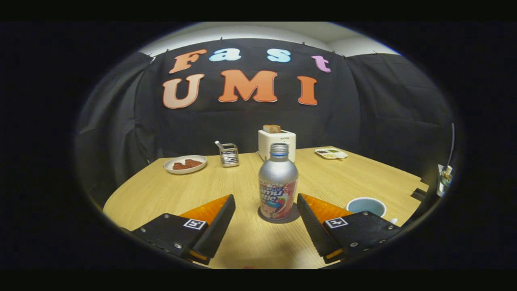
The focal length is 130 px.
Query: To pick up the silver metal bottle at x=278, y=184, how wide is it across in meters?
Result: around 0.060 m
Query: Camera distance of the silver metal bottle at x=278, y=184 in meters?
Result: around 0.189 m
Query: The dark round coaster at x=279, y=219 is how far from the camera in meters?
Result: around 0.223 m
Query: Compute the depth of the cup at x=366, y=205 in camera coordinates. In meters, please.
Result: around 0.141 m
